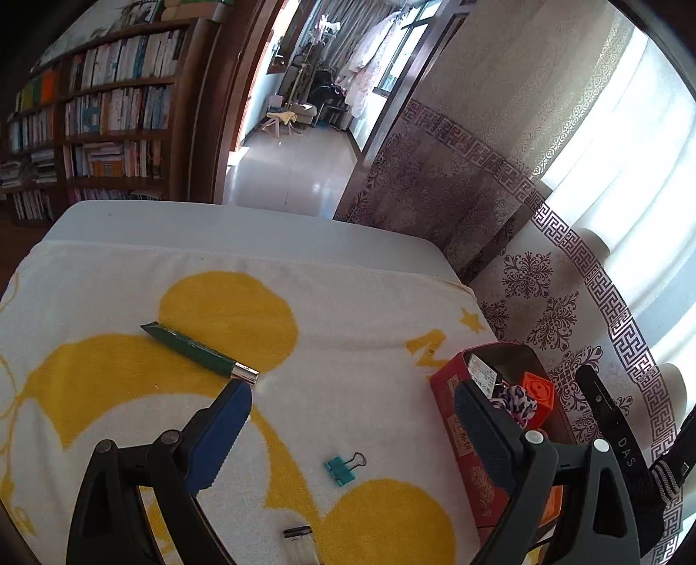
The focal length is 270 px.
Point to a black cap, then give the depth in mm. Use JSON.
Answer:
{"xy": [297, 532], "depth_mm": 146}

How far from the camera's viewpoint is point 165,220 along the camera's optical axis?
32.4 centimetres

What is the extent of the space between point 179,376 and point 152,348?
0.140 ft

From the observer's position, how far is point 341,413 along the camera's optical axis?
0.24 metres

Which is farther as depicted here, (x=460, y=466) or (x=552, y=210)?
(x=552, y=210)

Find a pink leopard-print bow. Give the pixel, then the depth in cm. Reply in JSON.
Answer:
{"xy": [515, 401], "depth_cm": 23.6}

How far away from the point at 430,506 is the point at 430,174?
493 mm

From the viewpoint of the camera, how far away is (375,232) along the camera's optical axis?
50.4 cm

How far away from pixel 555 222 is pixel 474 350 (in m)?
0.33

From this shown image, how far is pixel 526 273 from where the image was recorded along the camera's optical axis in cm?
46.5

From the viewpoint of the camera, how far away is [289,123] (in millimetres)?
2709

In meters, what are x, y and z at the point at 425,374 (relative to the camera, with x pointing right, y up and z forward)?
(0.088, -0.082, 0.308)

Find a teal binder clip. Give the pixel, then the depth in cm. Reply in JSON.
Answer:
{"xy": [342, 467], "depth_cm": 19.6}

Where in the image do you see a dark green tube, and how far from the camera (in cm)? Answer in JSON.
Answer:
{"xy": [195, 350], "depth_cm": 21.0}

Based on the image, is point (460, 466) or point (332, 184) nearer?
point (460, 466)

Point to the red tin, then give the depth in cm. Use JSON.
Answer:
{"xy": [444, 402], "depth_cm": 27.5}

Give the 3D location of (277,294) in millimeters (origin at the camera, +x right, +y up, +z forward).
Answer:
(-89, 15, 309)

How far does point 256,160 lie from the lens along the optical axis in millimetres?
2109

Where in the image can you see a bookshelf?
(108, 121)

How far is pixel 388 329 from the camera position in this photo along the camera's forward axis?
33.4 centimetres

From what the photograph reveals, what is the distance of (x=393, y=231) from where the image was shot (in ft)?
1.76

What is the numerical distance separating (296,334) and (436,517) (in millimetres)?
241

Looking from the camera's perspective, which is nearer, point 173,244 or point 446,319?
point 173,244
